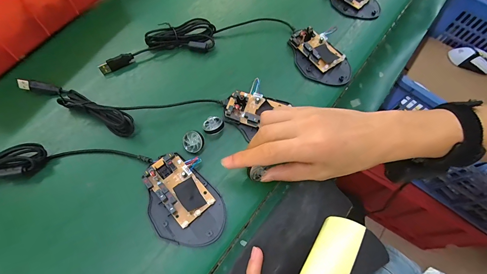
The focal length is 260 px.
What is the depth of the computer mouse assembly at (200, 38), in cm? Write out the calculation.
Endpoints: (105, 60), (351, 72)
Physical size ≈ 35.7 cm
Apparent size = √((351 - 105)² + (72 - 60)²) = 246 px
Distance from the camera = focal length × physical size / apparent size = 260 × 35.7 / 246 = 37.7 cm
